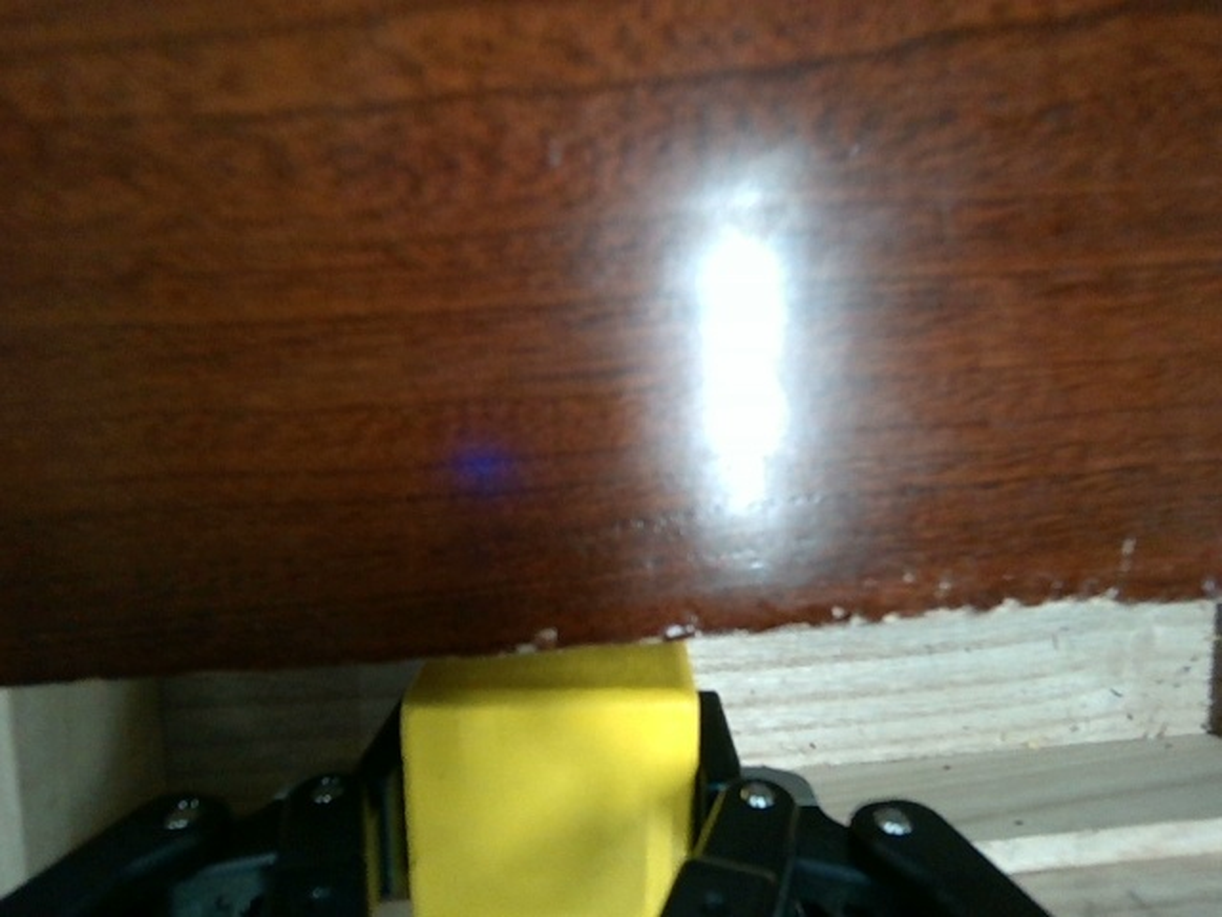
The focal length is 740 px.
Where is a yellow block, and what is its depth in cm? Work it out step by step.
Pixel: (547, 772)
Endpoints: (403, 780), (694, 780)
Size in the image = 694 - 403 = 291 px
Real size: about 4.9 cm
Depth = focal length * real size / size in the image = 740 * 4.9 / 291 = 12.5 cm
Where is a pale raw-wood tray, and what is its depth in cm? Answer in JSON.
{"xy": [993, 671], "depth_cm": 20.9}
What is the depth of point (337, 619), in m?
0.102
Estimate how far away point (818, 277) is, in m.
0.106
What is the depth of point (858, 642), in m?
0.203
